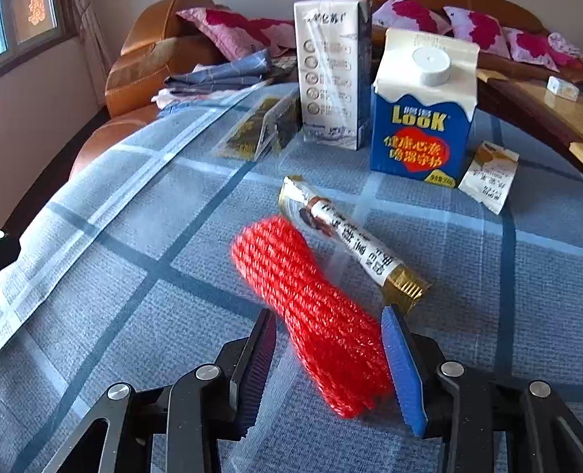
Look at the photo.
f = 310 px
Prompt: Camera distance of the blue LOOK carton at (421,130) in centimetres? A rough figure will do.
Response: approximately 19 centimeters

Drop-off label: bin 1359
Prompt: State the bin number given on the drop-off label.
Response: Bin 1359

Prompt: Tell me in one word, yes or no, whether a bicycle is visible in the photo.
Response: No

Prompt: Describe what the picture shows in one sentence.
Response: A fuzzy red object lies between black gripper fingers on a blue striped cloth, with a slim white and gold stick, cartons and small packets behind it.

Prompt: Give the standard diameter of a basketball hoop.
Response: 18 inches (about 46 cm)

